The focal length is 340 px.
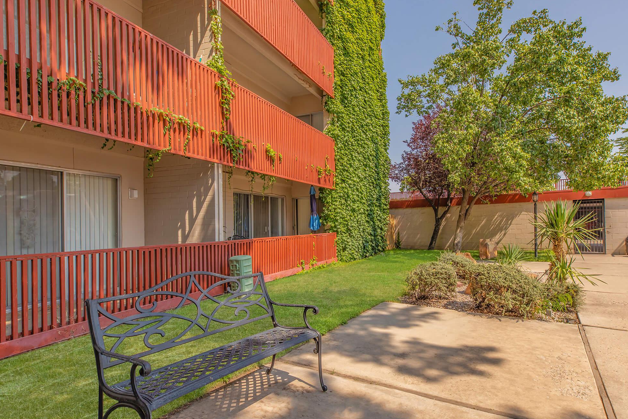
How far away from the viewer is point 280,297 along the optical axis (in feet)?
21.3

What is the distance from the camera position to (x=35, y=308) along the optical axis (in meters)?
4.27

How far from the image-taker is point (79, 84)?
15.8 ft

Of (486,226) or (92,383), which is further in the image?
(486,226)

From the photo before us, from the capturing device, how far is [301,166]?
10.2 meters

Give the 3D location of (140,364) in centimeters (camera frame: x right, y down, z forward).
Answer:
(-90, 81, 183)

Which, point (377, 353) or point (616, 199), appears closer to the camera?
point (377, 353)

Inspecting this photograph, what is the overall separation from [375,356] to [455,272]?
3.22m

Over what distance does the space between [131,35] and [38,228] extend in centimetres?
360

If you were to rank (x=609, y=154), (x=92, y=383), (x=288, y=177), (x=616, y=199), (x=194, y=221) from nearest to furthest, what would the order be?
1. (x=92, y=383)
2. (x=194, y=221)
3. (x=288, y=177)
4. (x=609, y=154)
5. (x=616, y=199)

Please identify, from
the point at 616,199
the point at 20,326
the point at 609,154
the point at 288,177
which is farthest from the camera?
the point at 616,199

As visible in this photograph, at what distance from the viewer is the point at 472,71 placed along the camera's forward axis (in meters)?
13.6

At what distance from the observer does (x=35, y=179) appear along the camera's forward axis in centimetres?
627

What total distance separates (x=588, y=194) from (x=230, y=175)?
15.5 meters

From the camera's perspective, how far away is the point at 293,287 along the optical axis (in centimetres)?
747

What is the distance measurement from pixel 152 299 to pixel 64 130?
304 centimetres

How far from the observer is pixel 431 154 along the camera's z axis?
17473 millimetres

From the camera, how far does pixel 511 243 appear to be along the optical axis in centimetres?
1648

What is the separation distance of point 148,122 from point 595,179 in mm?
14969

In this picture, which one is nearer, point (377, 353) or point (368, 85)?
point (377, 353)

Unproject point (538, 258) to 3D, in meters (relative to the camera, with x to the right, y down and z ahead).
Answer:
(9.25, 2.02, 13.49)

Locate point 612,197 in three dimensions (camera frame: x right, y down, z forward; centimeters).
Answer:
(1353, -56, 1473)

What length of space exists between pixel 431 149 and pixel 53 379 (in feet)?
54.8
